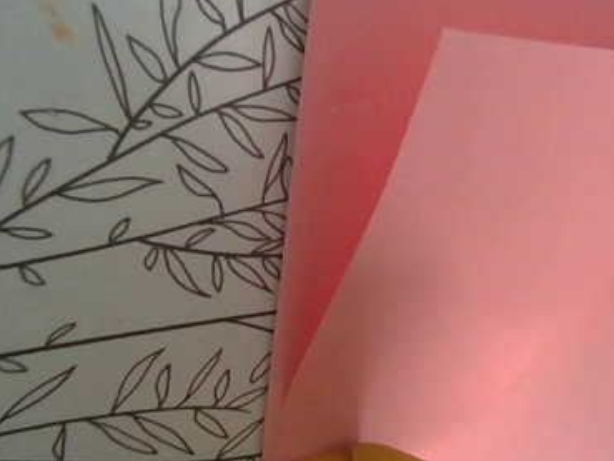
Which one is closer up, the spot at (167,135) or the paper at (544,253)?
The spot at (167,135), by the look of it.
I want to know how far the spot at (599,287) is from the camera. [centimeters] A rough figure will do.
It's about 11 centimeters away.
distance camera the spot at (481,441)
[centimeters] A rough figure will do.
The spot at (481,441) sits about 11 centimeters away.
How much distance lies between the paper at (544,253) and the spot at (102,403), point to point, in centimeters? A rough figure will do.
roughly 6 centimeters
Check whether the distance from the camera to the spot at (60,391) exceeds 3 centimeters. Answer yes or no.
Yes.
